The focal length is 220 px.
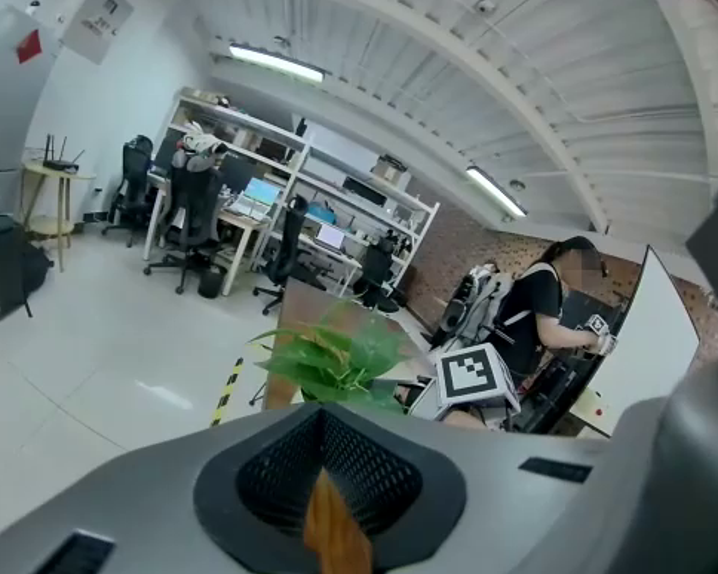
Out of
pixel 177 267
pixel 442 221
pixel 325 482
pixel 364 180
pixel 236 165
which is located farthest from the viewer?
pixel 442 221

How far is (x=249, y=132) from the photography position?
248.3 cm

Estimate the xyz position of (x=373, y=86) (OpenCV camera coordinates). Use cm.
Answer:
(27.5, -256.7, 232.9)

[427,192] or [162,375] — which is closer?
[162,375]

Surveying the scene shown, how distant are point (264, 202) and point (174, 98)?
2.17 metres

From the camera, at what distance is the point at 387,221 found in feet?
9.96

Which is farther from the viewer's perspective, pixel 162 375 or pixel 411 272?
pixel 411 272

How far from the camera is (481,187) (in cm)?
353.3

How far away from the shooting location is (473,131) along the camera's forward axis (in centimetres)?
241.2

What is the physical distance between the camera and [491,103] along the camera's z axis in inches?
70.32

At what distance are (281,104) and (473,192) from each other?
355.6 centimetres

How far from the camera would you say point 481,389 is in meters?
0.20

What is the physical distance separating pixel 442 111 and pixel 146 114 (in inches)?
141.79

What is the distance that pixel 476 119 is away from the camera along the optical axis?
7.088 feet

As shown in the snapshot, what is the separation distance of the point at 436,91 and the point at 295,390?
303.2 centimetres

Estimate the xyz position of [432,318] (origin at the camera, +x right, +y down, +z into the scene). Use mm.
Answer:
(1590, 668, 4798)

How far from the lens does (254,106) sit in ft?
9.78

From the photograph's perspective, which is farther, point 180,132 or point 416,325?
point 416,325

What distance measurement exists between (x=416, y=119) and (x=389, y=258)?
2041mm

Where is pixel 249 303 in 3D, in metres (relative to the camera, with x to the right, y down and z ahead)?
(-1.046, 0.162, 1.989)

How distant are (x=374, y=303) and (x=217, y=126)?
132.72 inches

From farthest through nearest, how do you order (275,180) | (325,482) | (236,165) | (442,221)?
(442,221) > (275,180) > (236,165) > (325,482)

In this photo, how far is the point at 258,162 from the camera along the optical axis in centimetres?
248.1
